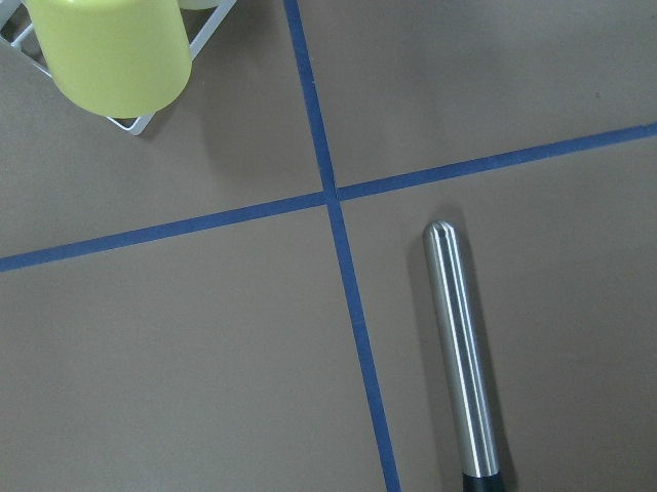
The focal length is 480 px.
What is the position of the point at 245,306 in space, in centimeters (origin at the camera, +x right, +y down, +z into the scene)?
(-6.0, 4.2, 34.3)

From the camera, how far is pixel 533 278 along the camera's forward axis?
34.4 cm

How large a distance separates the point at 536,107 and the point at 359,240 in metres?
0.161

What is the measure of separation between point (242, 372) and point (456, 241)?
0.581ft

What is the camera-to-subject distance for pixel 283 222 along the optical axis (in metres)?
0.344

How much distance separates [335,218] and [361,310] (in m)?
0.069

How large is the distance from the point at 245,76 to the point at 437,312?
21.8 centimetres

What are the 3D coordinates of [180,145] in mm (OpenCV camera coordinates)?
(-108, -75, 345)

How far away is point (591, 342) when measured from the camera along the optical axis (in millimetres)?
343

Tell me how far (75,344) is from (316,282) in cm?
17.9

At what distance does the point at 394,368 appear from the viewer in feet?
1.123

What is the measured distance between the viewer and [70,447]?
1.119ft

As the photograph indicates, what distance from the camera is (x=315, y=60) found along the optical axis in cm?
34.6

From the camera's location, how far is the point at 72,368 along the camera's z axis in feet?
1.122

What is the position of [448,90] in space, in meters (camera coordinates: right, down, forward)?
(0.086, -0.115, 0.346)

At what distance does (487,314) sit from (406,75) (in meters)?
0.183

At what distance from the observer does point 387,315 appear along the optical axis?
0.343 metres

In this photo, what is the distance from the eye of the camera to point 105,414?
1.120 ft
